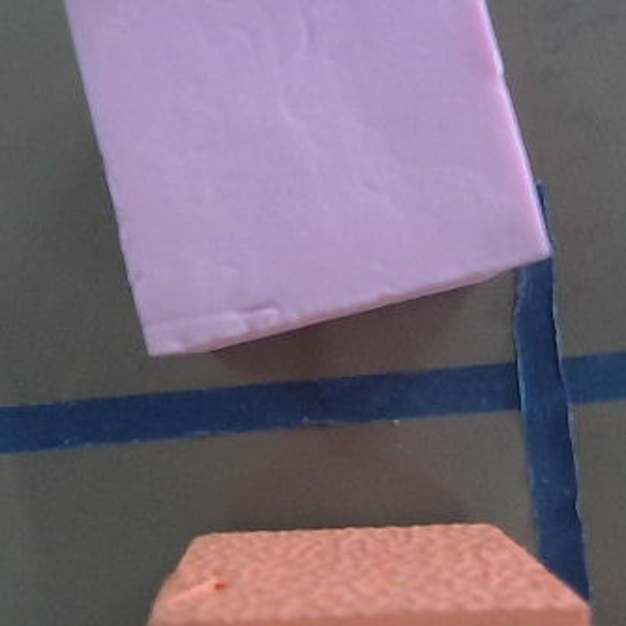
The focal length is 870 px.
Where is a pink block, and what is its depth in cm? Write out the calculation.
Position in the image: (293, 74)
Edges: (104, 157), (498, 56)
Span in the image = √((498 − 104)² + (157 − 56)²) = 407 px
Physical span ≈ 6.1 cm
Depth = focal length × physical span ÷ span in the image = 870 × 6.1 ÷ 407 = 13.0 cm
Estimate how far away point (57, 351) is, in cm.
18.9
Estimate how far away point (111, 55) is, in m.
0.133
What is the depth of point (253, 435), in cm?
18.2
